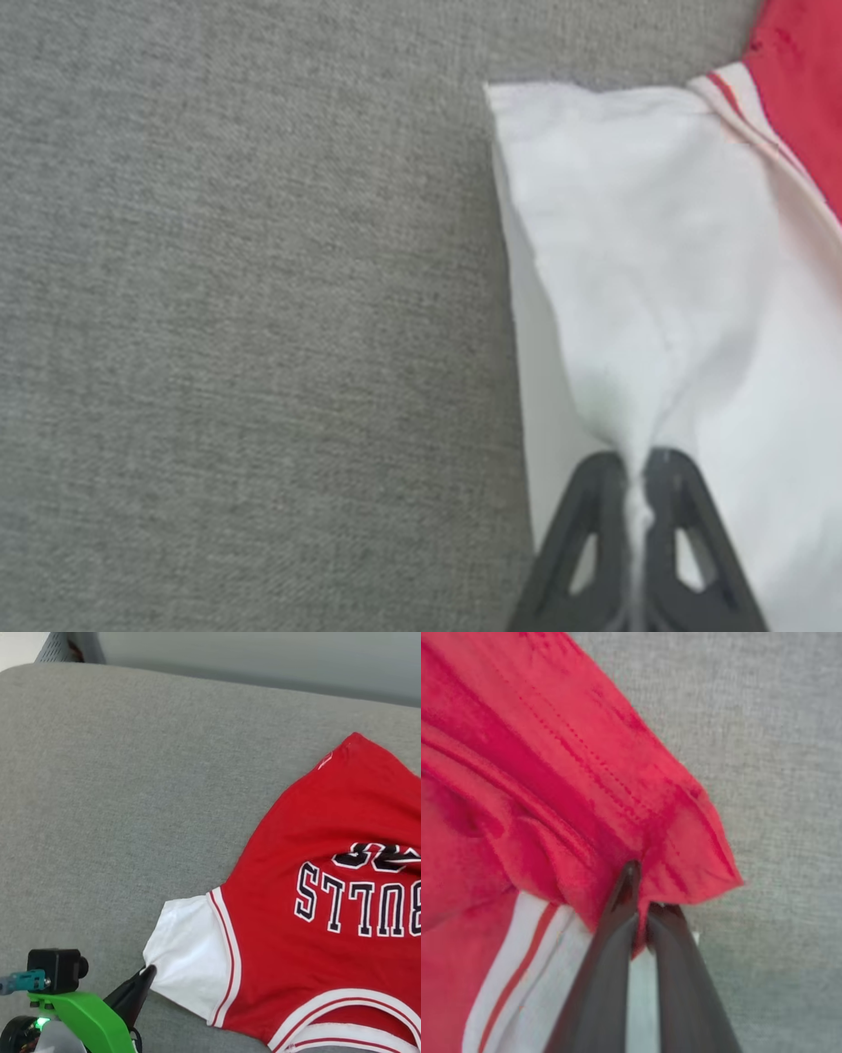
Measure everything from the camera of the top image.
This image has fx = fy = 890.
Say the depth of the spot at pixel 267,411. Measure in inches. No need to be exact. 6 in.
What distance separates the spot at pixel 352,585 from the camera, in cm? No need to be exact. 16 cm.
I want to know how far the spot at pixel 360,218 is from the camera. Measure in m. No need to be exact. 0.18 m.
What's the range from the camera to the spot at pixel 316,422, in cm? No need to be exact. 16 cm.
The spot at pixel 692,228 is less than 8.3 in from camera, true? Yes.
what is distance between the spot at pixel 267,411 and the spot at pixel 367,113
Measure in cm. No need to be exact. 6 cm.
